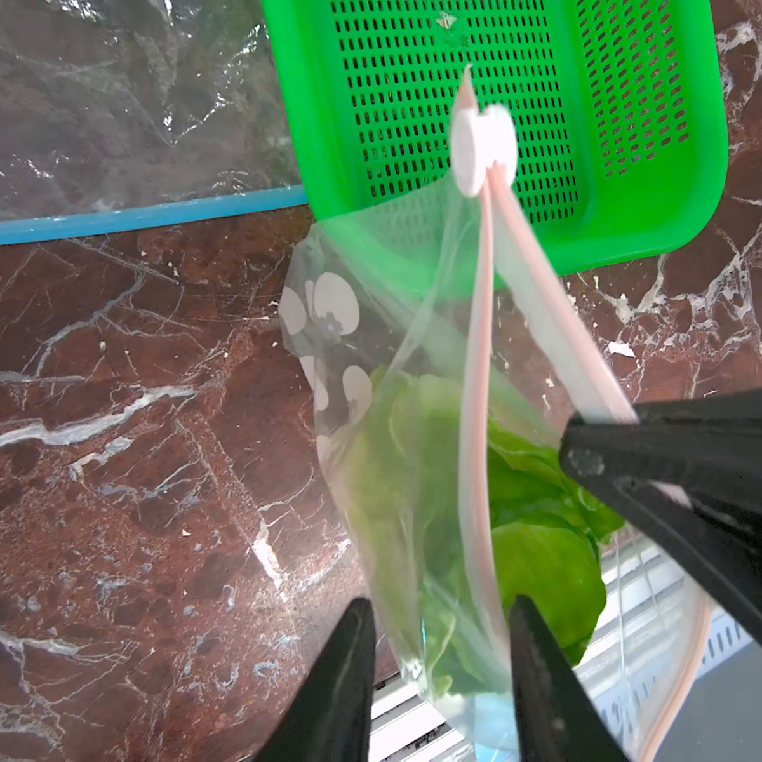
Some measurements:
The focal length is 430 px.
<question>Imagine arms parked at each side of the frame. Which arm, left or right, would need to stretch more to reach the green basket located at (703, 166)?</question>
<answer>left</answer>
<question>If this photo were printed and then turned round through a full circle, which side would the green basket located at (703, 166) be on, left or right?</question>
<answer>right</answer>
